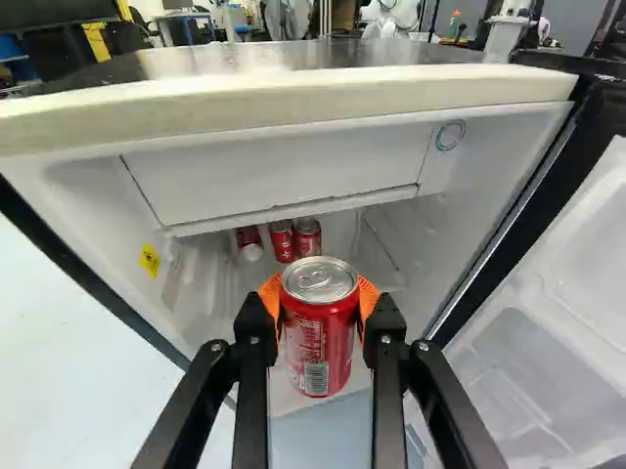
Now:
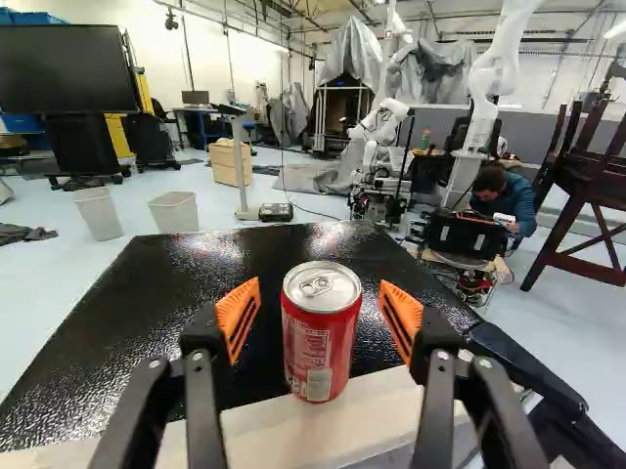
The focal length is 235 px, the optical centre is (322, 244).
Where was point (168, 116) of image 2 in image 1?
[150, 28]
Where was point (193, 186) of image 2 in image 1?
hidden
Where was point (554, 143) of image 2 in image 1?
[604, 18]
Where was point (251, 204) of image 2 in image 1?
hidden
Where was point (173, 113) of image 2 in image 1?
[155, 24]
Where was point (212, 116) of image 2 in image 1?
[199, 23]
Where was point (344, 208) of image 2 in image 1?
hidden
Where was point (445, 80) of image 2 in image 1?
out of view
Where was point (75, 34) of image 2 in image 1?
out of view
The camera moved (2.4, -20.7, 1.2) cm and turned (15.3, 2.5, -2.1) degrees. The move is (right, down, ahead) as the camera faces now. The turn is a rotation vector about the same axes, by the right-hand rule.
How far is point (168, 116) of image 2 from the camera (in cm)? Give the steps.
Match in image 1: (150, 28)
Lens distortion: too large to triangulate
Estimated depth ≈ 588.2 cm
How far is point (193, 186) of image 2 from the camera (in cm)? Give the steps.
Match in image 1: hidden, so can't triangulate
Estimated depth ≈ 339.5 cm
